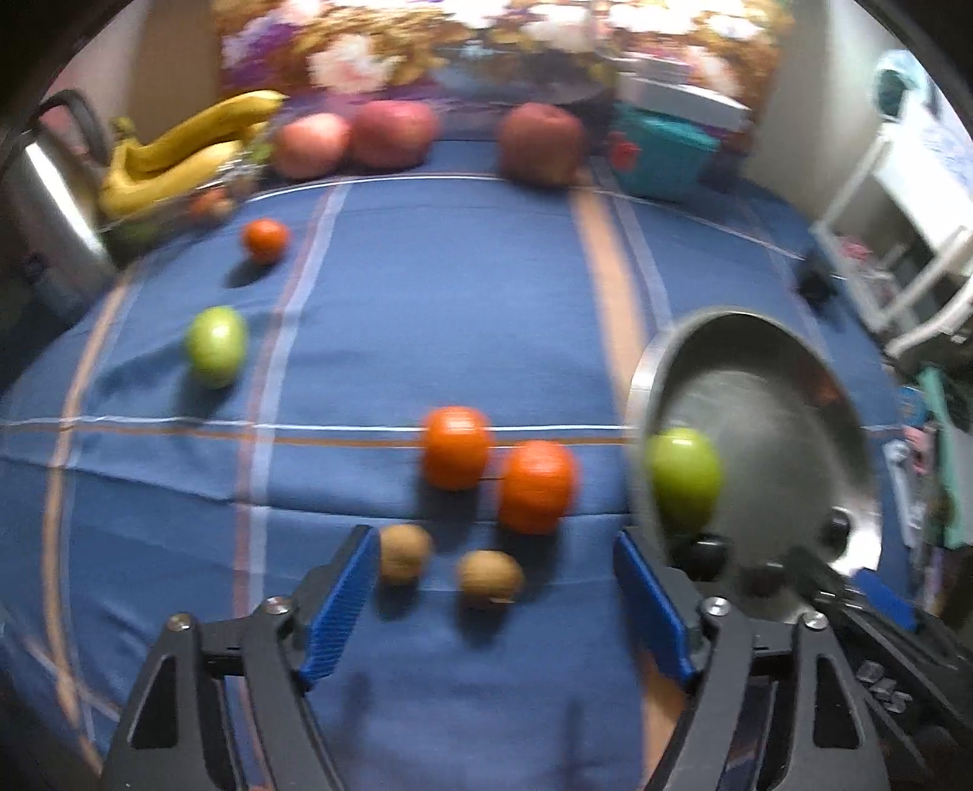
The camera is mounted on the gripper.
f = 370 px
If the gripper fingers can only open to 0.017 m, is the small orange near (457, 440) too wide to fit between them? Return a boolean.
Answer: True
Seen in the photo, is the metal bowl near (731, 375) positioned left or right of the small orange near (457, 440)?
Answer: Right.
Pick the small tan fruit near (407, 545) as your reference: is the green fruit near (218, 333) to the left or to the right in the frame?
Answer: Left.
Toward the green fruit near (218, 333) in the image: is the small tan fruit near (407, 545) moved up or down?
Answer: Up.
